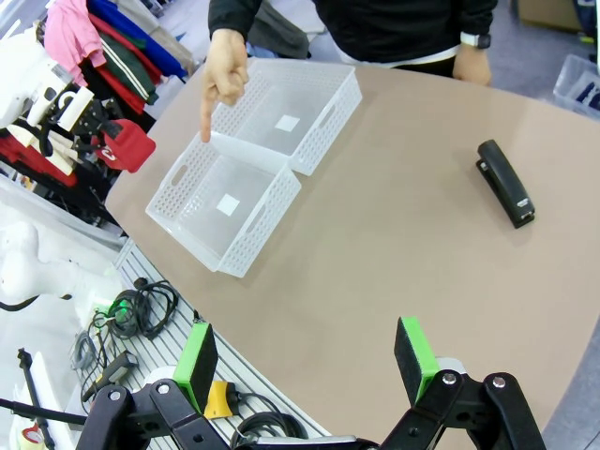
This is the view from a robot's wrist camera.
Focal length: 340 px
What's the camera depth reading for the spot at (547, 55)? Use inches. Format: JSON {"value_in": 54.6}
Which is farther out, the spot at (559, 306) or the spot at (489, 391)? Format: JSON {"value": "spot at (559, 306)"}
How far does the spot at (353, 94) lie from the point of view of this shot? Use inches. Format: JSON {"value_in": 23.1}
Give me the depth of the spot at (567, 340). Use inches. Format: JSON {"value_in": 12.0}
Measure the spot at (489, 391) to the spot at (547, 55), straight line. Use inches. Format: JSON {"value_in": 84.8}
